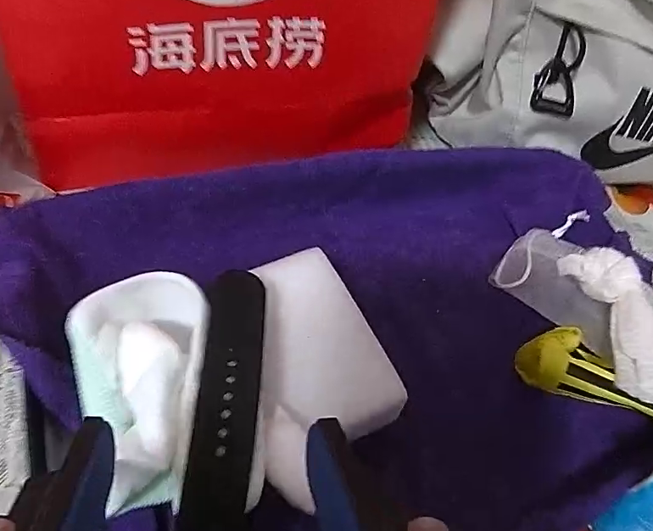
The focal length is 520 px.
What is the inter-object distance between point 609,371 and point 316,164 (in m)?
0.176

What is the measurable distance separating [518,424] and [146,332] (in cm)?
17.8

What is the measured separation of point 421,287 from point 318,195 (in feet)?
0.240

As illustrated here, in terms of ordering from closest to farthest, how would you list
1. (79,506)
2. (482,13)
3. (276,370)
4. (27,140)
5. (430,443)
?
(79,506) < (276,370) < (430,443) < (27,140) < (482,13)

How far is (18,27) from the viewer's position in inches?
7.73

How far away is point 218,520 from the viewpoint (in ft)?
0.463

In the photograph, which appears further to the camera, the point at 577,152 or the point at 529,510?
the point at 577,152

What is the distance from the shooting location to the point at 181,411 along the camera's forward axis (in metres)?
0.157

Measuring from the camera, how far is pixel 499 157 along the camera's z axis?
12.50 inches

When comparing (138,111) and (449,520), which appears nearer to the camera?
(449,520)

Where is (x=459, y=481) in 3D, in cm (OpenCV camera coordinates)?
(6.2, 9.2, 21.1)

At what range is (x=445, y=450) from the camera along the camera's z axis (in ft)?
0.718

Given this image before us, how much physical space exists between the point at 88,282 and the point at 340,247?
0.433 feet

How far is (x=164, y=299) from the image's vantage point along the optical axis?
0.180 m

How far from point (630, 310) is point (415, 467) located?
4.87 inches

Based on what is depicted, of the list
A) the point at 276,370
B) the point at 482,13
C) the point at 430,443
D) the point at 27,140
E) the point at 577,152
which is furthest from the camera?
the point at 577,152

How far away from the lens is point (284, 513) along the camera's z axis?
7.29 inches

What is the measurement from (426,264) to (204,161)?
5.41 inches

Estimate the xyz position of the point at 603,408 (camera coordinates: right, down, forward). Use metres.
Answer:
(0.155, 0.072, 0.248)

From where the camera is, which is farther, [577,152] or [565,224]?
[577,152]

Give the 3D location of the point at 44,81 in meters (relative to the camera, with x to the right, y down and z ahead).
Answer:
(-0.137, -0.097, 0.224)

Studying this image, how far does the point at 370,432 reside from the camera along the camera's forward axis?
19.8 centimetres

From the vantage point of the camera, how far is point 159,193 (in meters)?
0.243
